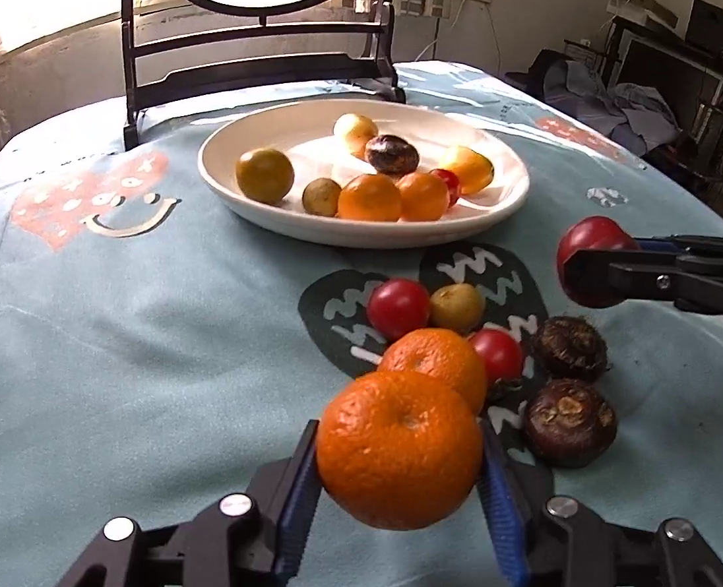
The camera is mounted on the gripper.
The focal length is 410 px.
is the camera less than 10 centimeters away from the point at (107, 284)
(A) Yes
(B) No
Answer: B
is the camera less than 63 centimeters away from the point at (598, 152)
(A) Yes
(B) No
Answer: A
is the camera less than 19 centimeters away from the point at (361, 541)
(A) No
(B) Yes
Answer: B
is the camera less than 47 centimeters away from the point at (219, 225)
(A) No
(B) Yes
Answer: B
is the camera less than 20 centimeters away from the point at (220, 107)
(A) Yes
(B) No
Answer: B
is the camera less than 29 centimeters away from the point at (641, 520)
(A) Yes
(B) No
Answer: A
